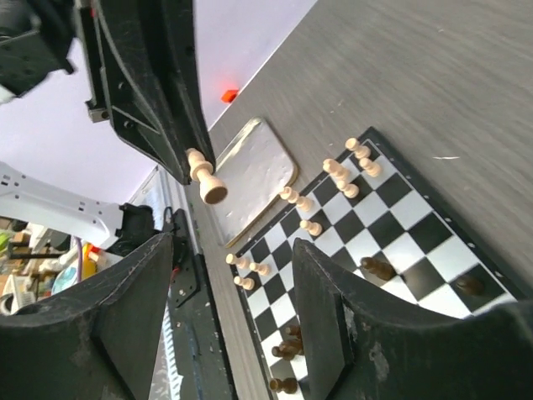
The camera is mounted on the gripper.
Question: What is the depth gap between the gripper fingertips and the board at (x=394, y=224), along the approach direction only, in centimetres? Roughly is fine. Answer in JSON.
Answer: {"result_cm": 14}

Question: how far is the board off the gripper centerline, left or right, in centimetres? Roughly is fine. Answer in JSON. Use signs: + is left.
Answer: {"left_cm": -17}

